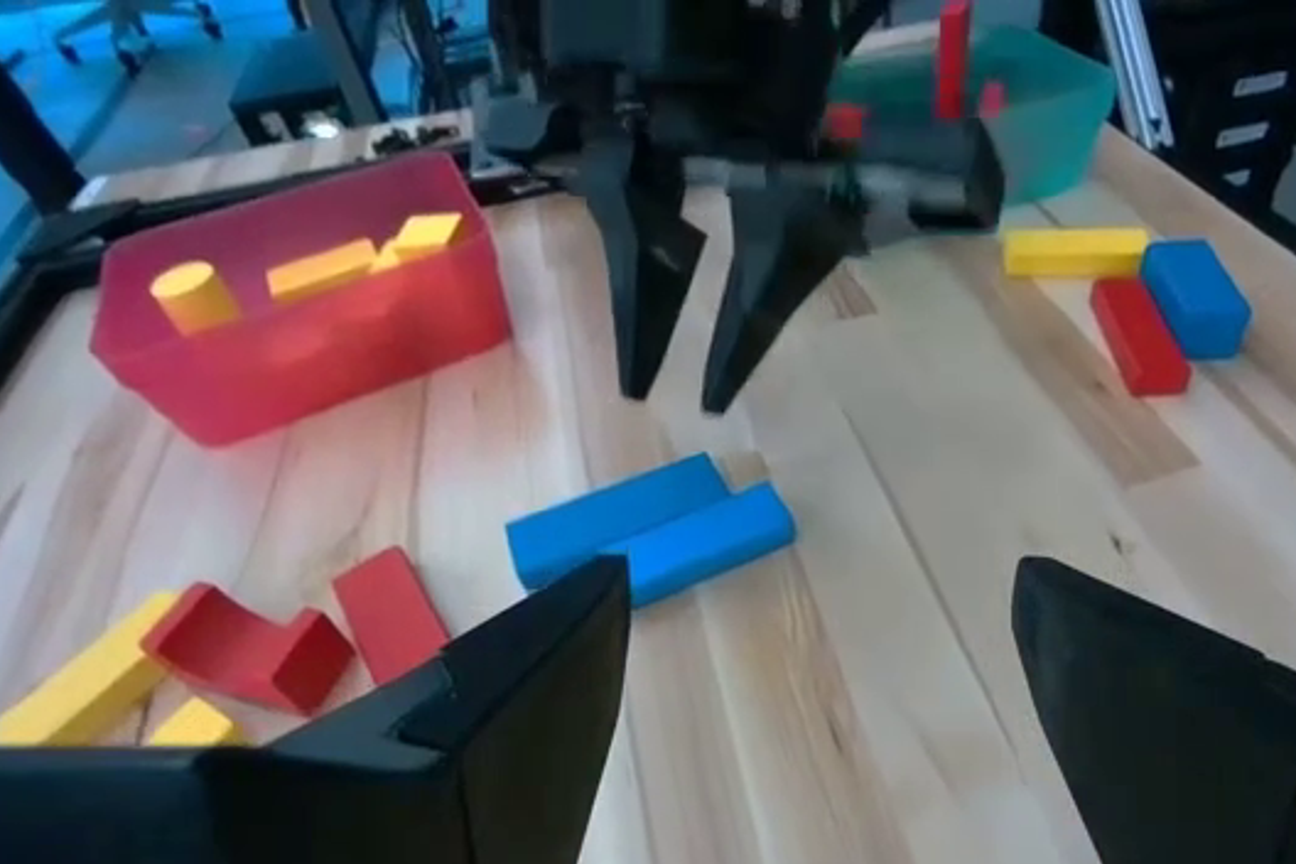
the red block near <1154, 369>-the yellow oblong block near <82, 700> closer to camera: the yellow oblong block
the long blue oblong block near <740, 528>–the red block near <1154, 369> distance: 204 mm
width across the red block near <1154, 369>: 28 mm
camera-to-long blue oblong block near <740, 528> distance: 316 mm
